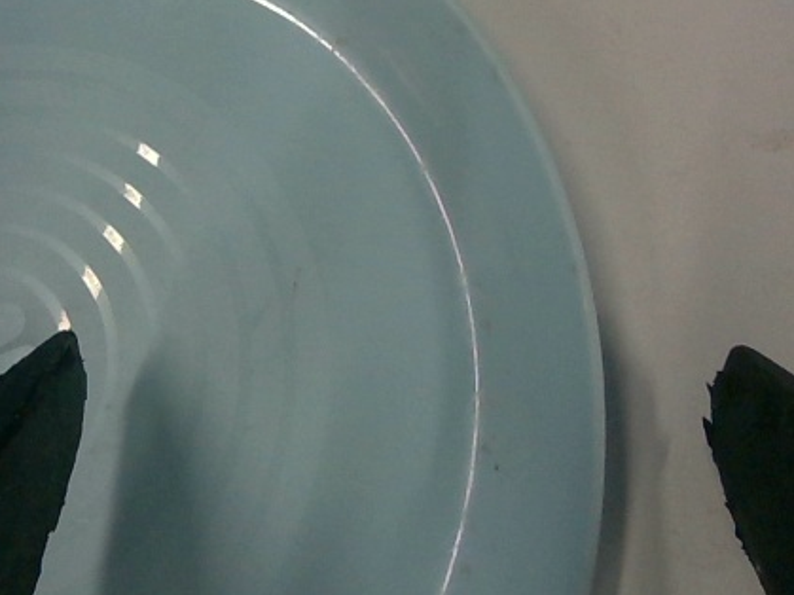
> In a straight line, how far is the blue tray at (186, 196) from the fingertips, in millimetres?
roughly 43 mm
